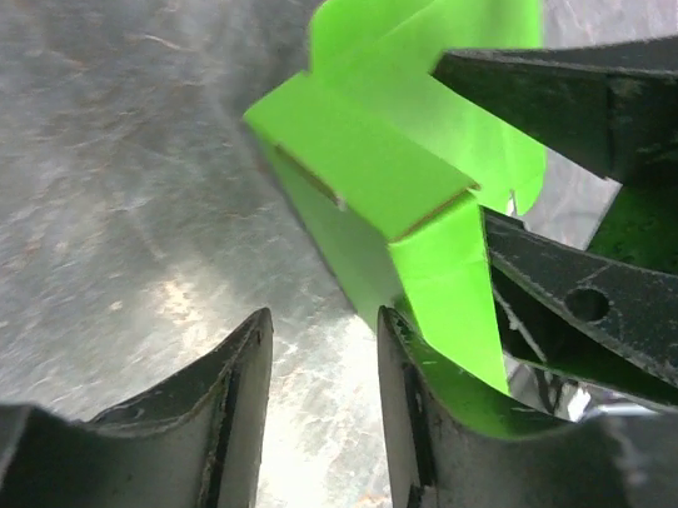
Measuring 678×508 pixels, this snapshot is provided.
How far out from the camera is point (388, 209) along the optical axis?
0.112 m

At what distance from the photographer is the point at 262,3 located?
18.9 cm

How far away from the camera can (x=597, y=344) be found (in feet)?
0.433

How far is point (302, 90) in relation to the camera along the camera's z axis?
0.150 m

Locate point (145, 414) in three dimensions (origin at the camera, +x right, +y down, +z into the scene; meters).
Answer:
(-0.029, 0.024, 0.072)

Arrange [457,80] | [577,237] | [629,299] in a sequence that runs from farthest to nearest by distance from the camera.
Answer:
[577,237] > [457,80] > [629,299]

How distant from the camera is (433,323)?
131 millimetres

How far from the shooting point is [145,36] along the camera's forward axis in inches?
6.41

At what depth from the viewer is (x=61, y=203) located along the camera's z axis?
0.502 ft

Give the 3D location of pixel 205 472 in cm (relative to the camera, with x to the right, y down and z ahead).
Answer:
(-1.9, 3.1, 6.9)

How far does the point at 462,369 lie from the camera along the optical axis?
3.82 inches

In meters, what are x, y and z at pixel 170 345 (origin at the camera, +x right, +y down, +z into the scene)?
(-0.064, 0.035, 0.184)

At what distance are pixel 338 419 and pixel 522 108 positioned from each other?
171 mm

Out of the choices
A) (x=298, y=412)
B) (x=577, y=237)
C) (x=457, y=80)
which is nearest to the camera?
(x=457, y=80)

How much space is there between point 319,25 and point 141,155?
0.242 ft

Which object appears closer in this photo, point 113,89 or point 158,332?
point 113,89

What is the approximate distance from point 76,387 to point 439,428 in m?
0.145

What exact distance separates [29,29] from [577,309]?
0.547ft

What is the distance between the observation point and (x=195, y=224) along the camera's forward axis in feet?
0.604

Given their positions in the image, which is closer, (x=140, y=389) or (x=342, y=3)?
(x=342, y=3)

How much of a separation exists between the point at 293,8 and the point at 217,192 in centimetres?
8.2

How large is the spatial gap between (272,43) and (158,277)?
0.102 meters

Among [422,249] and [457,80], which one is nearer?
[422,249]
